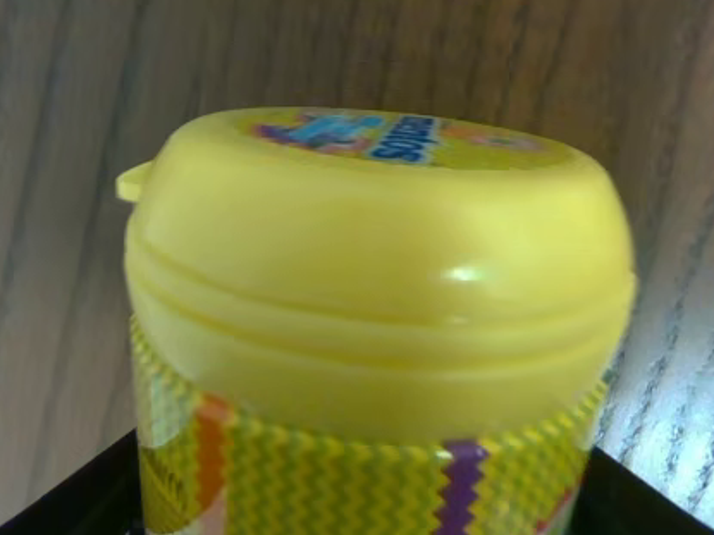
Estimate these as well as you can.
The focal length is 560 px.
**camera to the point at (21, 100) distance pls**
10.8 cm

**which one is more distant the point at (690, 282) or the point at (166, 424)**
the point at (690, 282)

**What's nearer the camera in this picture, the point at (98, 126) or the point at (625, 12)?**
the point at (625, 12)

